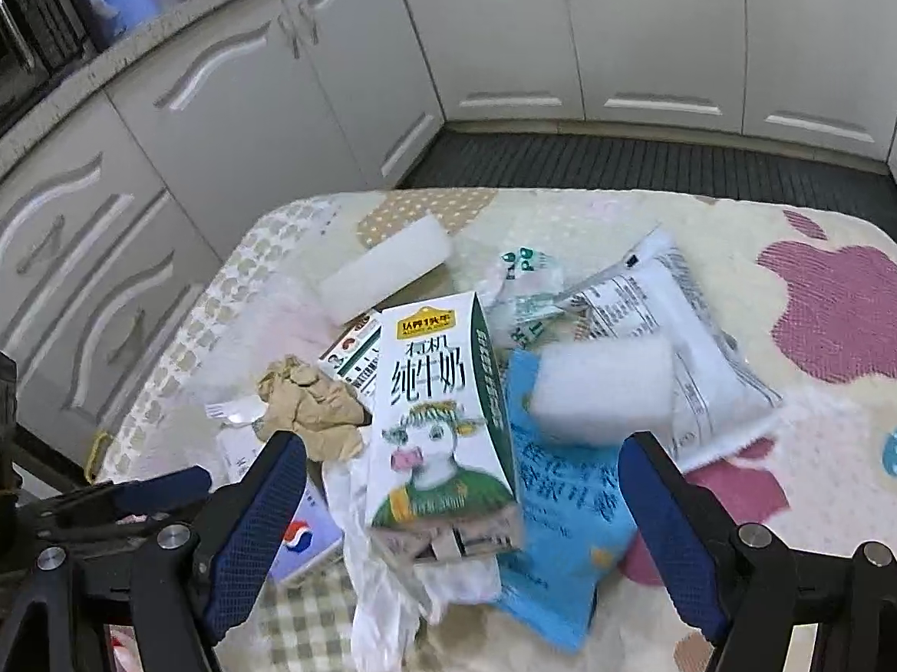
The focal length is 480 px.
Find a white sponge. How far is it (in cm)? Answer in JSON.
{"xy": [602, 391], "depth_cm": 17.8}
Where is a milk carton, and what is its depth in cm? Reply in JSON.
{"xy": [440, 485], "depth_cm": 13.8}
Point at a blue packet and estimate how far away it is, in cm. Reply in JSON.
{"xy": [576, 515], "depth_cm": 16.6}
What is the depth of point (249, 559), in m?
0.075
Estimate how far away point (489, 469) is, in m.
0.139
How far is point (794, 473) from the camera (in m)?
0.177
